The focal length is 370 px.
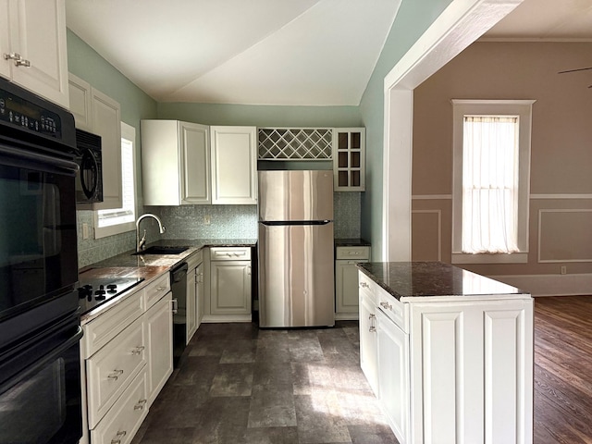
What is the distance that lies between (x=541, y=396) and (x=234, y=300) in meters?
2.75

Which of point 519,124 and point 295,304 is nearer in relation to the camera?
point 295,304

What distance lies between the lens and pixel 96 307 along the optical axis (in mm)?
1564

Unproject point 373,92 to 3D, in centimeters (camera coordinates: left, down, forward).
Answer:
(-77, -129, 376)

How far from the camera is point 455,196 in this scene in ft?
15.4

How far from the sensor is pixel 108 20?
8.05 ft

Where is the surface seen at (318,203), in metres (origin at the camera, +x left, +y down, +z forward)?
(-0.23, -0.18, 3.78)

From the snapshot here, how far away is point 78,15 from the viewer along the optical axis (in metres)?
2.32

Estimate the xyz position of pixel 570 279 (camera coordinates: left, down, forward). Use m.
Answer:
(-3.61, 0.76, 4.93)

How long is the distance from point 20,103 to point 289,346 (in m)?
2.86

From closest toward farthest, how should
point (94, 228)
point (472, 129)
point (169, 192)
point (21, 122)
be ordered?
point (21, 122), point (94, 228), point (169, 192), point (472, 129)

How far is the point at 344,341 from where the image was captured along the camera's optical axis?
3.50 meters

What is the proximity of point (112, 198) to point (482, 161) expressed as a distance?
430cm

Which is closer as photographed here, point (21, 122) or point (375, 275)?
point (21, 122)

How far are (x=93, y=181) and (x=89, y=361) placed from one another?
1009 millimetres

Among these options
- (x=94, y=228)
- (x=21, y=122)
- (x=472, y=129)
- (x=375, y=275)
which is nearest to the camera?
(x=21, y=122)

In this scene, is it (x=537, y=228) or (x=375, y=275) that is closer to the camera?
(x=375, y=275)

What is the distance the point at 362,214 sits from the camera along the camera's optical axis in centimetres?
445

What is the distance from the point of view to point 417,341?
5.68 feet

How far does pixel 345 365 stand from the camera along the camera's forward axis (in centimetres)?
299

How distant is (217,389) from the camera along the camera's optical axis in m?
2.61

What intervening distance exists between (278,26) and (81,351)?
2892mm

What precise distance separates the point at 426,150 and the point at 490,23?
111 inches
